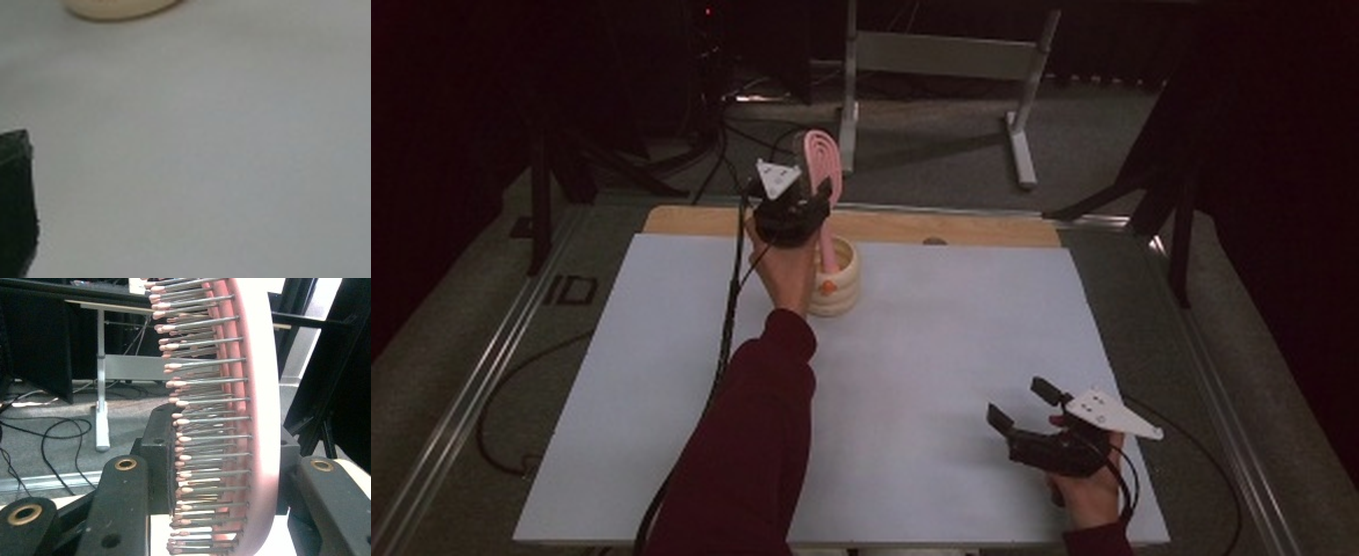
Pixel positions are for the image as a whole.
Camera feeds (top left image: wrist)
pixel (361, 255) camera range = 0.20 m
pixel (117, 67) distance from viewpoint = 0.33 m
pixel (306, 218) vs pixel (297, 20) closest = Pixel (306, 218)
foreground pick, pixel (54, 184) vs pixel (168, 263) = Pixel (168, 263)
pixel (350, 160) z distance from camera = 0.24 m
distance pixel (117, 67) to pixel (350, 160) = 0.15 m
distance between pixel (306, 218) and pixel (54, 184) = 0.11 m
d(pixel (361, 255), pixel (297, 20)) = 0.18 m
